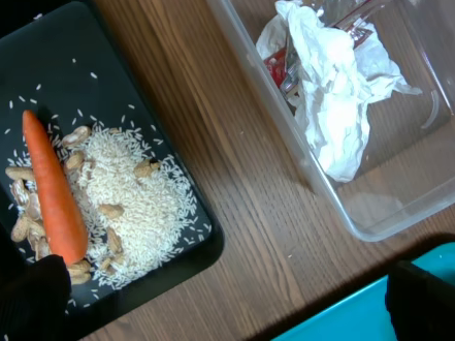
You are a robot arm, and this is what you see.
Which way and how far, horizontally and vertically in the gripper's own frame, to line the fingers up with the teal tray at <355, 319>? 12.6 centimeters to the right, 22.0 centimeters down
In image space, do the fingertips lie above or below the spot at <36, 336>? above
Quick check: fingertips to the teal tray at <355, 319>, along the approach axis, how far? 15.6 centimeters
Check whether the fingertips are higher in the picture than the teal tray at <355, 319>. yes
